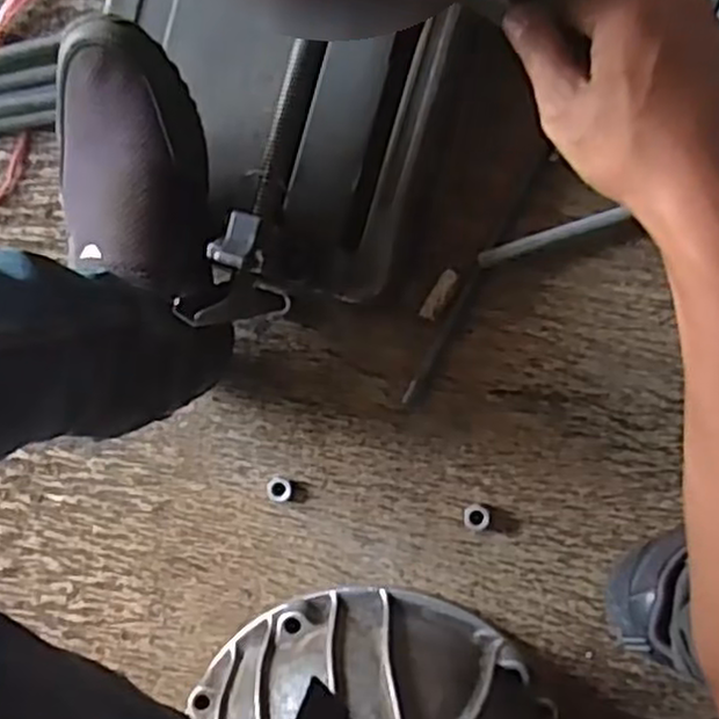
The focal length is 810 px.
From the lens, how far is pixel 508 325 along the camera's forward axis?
2.048ft

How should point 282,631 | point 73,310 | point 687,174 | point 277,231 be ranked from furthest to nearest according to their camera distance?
point 282,631, point 277,231, point 73,310, point 687,174

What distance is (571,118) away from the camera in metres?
0.344

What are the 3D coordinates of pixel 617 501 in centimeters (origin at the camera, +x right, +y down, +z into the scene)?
(19.6, 10.8, 61.8)

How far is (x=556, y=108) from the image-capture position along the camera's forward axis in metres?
0.349

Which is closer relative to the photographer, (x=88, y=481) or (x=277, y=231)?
(x=277, y=231)

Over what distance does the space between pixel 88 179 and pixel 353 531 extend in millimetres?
330

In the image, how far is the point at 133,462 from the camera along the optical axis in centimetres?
67.0

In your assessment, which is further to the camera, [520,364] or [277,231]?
[520,364]

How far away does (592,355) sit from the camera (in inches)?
24.45

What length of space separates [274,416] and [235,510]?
3.32 inches

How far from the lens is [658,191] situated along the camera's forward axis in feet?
1.080

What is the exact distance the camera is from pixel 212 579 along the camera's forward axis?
2.174 feet

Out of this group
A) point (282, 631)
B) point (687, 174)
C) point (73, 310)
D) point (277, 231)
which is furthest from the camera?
point (282, 631)

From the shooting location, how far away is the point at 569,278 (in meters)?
0.619

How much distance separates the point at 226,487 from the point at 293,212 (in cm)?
23.2

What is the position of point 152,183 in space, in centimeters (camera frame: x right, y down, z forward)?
(-13.0, -11.0, 50.9)

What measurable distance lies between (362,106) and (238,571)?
1.233 feet

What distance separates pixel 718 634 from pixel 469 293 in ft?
1.107

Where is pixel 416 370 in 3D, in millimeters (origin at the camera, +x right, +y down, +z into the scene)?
(44, 9, 632)

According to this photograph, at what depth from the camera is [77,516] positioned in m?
0.676

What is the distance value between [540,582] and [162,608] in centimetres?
31.1
